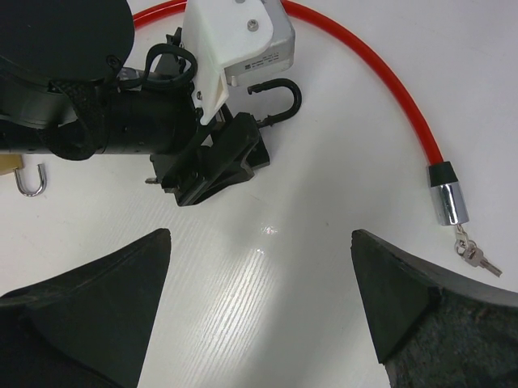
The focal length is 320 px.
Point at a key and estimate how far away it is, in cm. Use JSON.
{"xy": [473, 256], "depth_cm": 30.3}
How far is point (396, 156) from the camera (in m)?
0.32
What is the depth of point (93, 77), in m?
0.12
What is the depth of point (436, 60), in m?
0.33
